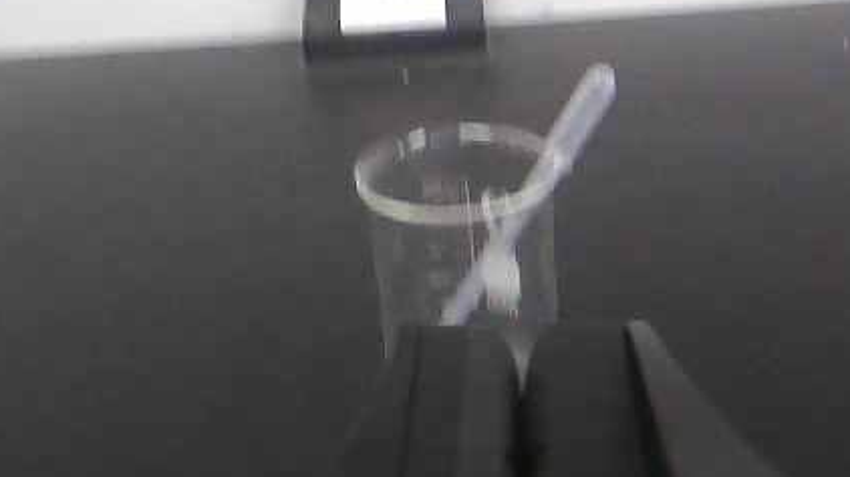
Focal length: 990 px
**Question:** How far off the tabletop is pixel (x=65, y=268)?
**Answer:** 0.000 m.

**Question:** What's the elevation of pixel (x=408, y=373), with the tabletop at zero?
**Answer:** 0.189 m.

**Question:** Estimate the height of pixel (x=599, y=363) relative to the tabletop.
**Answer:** 0.185 m.

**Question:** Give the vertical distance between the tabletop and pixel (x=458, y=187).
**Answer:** 0.071 m.

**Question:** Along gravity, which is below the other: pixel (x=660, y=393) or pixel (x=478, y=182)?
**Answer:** Pixel (x=478, y=182).

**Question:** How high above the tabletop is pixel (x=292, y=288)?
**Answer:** 0.000 m.

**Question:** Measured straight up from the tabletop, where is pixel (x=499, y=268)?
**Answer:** 0.069 m.

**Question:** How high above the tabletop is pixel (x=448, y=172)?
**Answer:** 0.078 m.

